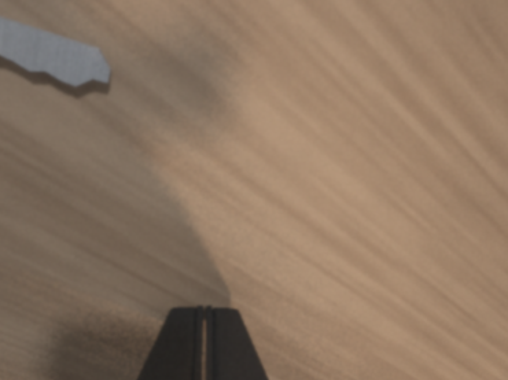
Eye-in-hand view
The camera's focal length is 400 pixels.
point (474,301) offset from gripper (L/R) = 9 cm right
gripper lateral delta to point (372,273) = 5 cm right
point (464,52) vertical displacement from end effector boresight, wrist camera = 7 cm up
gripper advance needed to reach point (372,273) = 1 cm
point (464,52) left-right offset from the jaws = 6 cm right
